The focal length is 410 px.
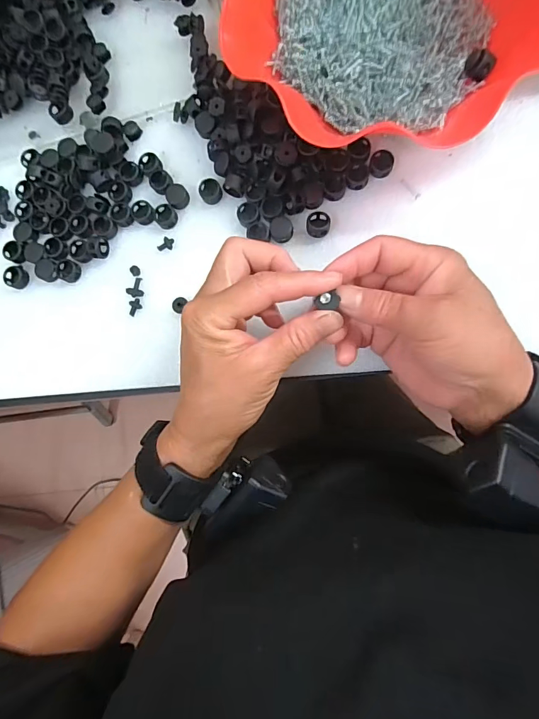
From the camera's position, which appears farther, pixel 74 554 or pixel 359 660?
pixel 74 554

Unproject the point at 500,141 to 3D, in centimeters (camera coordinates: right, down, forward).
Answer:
(16.4, -15.5, 29.0)

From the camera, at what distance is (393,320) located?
22.0cm

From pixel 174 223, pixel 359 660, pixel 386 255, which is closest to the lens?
pixel 359 660

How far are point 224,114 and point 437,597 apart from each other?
34.0cm

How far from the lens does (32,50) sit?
336 millimetres

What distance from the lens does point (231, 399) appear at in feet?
0.723

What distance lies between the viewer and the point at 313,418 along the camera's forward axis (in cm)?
48.9

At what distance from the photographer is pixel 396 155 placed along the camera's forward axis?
30.0 centimetres

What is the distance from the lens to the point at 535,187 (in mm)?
283

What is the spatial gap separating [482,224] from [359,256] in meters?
0.113

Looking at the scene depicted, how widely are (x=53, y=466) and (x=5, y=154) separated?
104.3 cm

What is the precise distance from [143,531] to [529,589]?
209mm

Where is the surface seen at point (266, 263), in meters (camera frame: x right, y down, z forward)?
(-0.002, -0.058, 0.246)

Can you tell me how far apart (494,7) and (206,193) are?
0.789ft

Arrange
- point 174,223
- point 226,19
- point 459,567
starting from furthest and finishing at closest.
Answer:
1. point 174,223
2. point 226,19
3. point 459,567

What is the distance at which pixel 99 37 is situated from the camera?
0.349 meters

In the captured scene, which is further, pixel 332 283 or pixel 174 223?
pixel 174 223

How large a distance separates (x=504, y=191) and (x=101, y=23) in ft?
1.180

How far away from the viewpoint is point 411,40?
0.294 metres

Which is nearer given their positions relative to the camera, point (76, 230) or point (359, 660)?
point (359, 660)

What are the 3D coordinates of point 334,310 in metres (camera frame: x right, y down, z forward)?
(0.037, -0.028, 0.231)

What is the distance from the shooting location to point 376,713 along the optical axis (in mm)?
153
